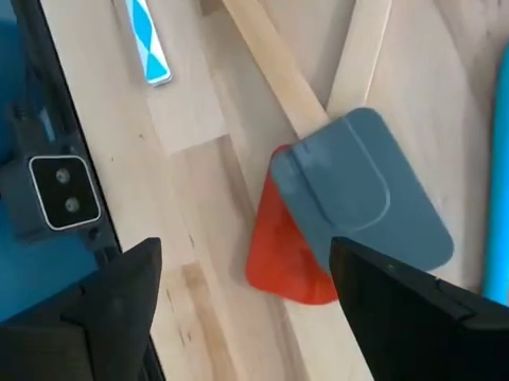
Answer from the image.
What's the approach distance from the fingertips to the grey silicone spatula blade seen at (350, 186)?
6.5 cm
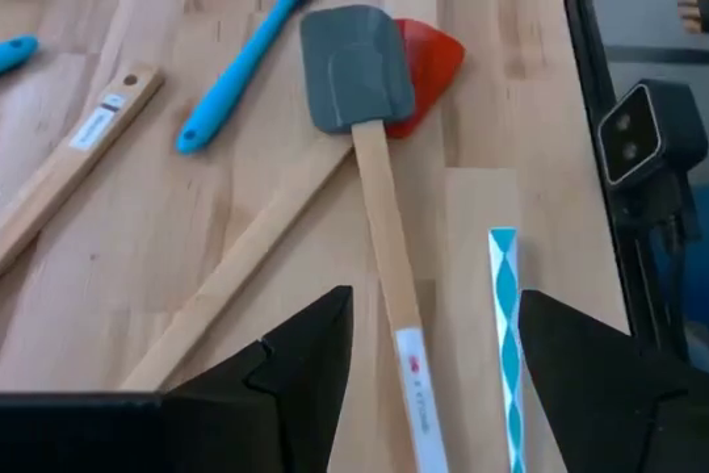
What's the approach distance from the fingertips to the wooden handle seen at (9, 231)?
11.2 cm
